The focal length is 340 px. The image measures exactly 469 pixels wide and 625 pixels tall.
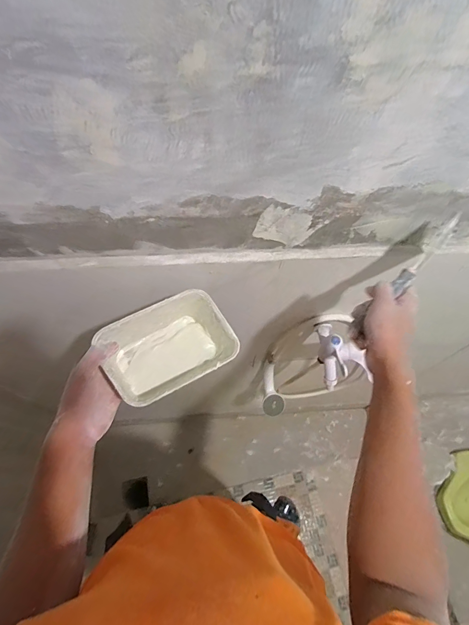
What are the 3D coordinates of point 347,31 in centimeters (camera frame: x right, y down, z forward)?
(9.6, -23.8, 29.1)

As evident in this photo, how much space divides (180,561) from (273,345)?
0.571 m

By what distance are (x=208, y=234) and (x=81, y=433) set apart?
0.311 m

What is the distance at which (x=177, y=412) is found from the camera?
1429mm

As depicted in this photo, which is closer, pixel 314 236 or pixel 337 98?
pixel 337 98

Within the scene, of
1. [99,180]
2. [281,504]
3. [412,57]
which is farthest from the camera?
[281,504]

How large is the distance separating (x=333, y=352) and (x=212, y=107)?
46.1 centimetres

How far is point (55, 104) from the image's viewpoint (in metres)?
0.317

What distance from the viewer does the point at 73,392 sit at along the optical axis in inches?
16.46

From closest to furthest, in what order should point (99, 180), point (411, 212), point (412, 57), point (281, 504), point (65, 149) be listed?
point (412, 57) < point (65, 149) < point (99, 180) < point (411, 212) < point (281, 504)

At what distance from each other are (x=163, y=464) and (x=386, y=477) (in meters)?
1.192

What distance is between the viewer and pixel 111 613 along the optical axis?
0.263 metres

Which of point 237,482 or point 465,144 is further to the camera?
point 237,482

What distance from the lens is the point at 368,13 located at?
0.921 feet

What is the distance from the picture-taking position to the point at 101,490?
4.307ft

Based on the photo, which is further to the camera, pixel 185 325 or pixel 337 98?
pixel 185 325

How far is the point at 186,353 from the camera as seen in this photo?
1.758 ft

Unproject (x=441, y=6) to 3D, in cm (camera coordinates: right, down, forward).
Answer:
(16.9, -25.0, 28.1)

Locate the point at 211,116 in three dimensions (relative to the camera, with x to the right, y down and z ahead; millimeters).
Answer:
(-23, -196, 343)

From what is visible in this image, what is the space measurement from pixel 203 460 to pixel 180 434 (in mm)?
140

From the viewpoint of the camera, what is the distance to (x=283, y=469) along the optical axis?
140.9 cm

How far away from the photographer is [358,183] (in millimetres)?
437

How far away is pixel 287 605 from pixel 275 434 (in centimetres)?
124.6
